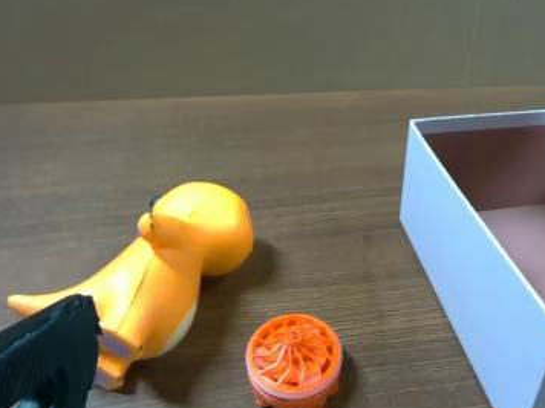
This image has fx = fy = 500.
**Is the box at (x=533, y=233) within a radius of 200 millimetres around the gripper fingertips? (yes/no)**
No.

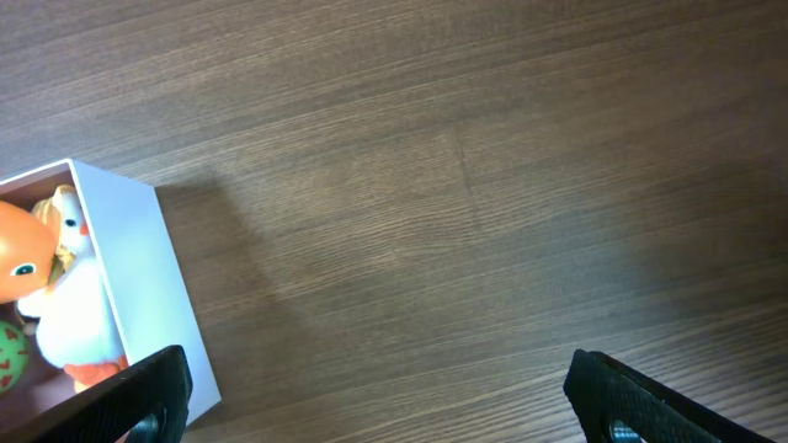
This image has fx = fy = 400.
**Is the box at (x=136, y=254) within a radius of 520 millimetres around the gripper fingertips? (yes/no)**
Yes.

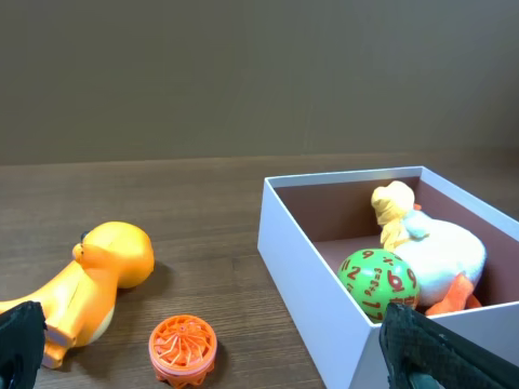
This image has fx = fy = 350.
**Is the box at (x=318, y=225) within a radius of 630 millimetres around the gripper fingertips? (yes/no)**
Yes.

